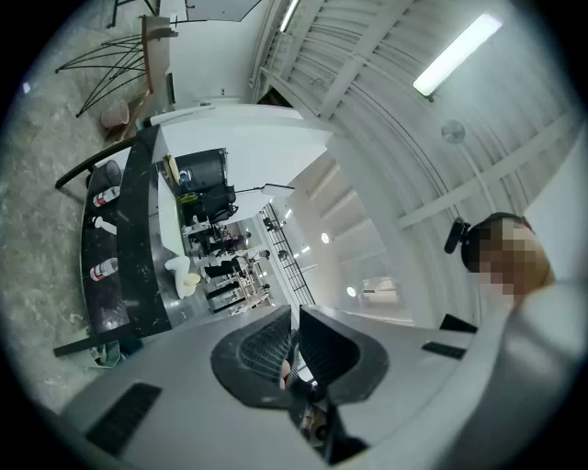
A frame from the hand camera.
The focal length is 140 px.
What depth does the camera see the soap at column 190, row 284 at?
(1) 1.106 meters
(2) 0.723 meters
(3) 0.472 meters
3
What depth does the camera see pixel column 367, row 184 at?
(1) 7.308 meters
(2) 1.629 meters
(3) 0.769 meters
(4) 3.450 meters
2
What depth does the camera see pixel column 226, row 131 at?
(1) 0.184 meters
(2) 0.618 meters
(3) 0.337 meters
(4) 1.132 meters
4
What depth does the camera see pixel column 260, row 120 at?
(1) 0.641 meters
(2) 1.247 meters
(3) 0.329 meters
2
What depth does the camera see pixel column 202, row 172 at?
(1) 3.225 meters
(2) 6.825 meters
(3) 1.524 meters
3
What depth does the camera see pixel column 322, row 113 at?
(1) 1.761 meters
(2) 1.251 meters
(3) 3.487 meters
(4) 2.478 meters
1
